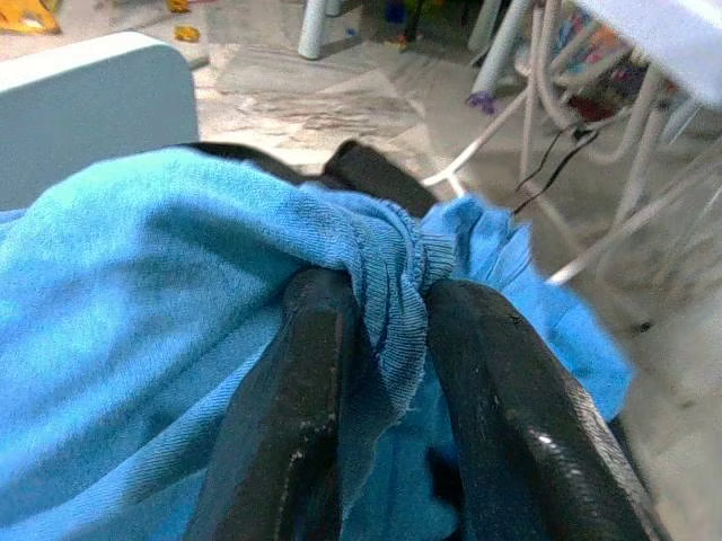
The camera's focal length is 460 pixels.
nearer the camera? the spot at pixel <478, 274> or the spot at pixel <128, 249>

the spot at pixel <128, 249>

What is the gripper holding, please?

A piece of blue fabric.

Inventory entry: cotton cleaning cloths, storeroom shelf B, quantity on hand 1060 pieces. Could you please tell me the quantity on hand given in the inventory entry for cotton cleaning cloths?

The quantity on hand is 1060 pieces.

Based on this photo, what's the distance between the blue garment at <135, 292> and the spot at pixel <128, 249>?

0.3 inches

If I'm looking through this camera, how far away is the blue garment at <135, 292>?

3.6 inches

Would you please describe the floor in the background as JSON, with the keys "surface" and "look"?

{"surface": "floor", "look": "pale with grey and brownish marbled patterns"}

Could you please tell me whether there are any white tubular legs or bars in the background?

Yes, there are.

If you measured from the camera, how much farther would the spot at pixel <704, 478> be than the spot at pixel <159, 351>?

31.1 inches

